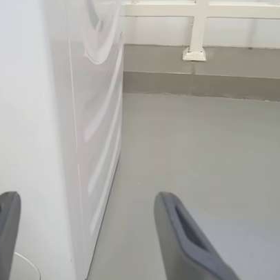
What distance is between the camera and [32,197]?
0.36 meters

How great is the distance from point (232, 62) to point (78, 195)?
2.885ft

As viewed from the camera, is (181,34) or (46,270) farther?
(181,34)

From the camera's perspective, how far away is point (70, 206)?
37.6 centimetres

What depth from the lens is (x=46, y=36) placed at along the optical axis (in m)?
0.26

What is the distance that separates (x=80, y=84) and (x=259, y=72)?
33.06 inches

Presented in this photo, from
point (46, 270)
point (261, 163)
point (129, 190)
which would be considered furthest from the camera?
point (261, 163)

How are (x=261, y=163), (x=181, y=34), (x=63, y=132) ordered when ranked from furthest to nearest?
(x=181, y=34) → (x=261, y=163) → (x=63, y=132)

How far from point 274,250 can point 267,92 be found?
0.58 m

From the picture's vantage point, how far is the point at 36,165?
33.3 centimetres

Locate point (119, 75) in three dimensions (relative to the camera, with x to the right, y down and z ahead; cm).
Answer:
(-4.1, -12.5, 67.1)

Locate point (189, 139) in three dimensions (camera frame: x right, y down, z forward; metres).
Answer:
(0.119, 0.000, 0.900)

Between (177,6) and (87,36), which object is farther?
(177,6)

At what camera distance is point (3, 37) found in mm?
259

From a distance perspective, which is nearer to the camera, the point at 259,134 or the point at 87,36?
the point at 87,36

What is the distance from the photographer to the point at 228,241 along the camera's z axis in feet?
2.08

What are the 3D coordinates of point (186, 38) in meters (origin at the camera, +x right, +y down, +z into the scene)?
(0.145, -0.331, 1.169)

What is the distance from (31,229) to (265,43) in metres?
1.09

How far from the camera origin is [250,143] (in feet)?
2.93

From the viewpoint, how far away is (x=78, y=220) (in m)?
0.41

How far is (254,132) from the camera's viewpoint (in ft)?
3.08

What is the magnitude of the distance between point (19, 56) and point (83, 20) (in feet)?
0.35

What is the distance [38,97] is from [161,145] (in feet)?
1.98
